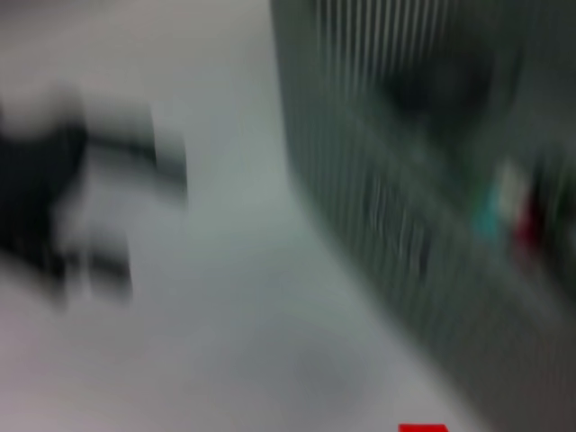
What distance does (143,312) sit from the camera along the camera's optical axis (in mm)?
432

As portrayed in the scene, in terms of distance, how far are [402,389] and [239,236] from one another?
0.603ft

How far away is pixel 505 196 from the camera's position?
47.7cm

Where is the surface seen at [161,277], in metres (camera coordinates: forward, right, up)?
(0.451, -0.109, -0.049)

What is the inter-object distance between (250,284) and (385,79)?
0.751 feet

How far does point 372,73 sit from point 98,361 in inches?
13.07

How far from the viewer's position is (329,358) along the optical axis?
15.84 inches

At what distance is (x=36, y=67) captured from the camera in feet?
2.046

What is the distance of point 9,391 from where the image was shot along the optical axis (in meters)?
0.398

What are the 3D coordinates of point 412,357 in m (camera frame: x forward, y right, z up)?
(0.400, 0.087, -0.101)

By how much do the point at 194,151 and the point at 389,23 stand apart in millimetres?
215

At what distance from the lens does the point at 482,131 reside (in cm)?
52.6

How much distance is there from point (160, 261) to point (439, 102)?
0.964 ft

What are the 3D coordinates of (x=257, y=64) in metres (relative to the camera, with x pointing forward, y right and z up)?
(0.609, -0.040, 0.172)

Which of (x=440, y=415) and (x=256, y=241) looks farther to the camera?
(x=256, y=241)

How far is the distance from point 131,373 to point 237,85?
0.324m

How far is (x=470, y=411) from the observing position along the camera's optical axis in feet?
1.197

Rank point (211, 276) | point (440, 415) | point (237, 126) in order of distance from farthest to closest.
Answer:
point (237, 126)
point (211, 276)
point (440, 415)

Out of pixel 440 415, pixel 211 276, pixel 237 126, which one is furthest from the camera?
pixel 237 126

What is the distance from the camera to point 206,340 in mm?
415

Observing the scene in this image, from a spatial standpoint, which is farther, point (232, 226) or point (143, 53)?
point (143, 53)

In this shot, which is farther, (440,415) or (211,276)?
(211,276)

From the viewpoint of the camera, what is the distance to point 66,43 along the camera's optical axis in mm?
653
